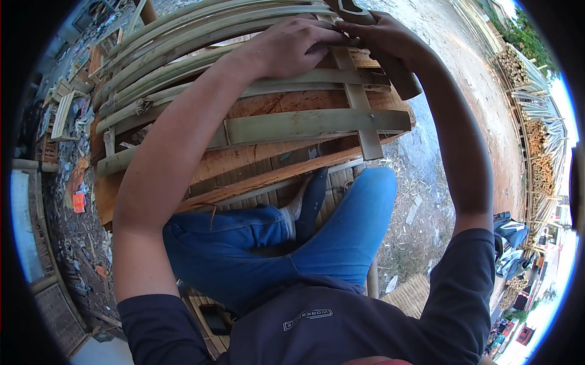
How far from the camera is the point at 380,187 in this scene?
0.521 metres

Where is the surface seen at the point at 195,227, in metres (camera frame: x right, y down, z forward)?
(-0.262, 0.102, 0.425)

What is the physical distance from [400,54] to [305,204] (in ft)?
1.424

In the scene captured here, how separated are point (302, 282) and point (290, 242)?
0.520ft

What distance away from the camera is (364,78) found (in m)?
0.220

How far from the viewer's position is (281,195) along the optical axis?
1.930 feet

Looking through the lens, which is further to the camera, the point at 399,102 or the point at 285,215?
the point at 285,215

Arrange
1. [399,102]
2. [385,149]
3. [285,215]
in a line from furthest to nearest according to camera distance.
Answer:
[385,149] → [285,215] → [399,102]

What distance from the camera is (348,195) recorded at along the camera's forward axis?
54.3 cm

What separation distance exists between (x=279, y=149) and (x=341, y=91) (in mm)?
127

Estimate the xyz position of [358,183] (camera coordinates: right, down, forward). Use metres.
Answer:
(0.184, -0.016, 0.547)

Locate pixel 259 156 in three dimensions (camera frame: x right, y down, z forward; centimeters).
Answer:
(-4.8, -4.0, 22.8)

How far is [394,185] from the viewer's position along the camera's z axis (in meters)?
0.550

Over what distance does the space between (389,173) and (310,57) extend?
0.474m

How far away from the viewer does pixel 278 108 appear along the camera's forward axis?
23.3 cm

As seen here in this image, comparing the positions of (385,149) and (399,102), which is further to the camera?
(385,149)

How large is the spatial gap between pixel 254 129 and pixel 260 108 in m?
0.046

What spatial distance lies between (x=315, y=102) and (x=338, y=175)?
39.4cm

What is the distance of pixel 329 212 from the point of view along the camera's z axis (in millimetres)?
604

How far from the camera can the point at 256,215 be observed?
1.717 feet

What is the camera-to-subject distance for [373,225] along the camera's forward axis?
48.3 centimetres

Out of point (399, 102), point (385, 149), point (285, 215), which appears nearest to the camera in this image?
point (399, 102)
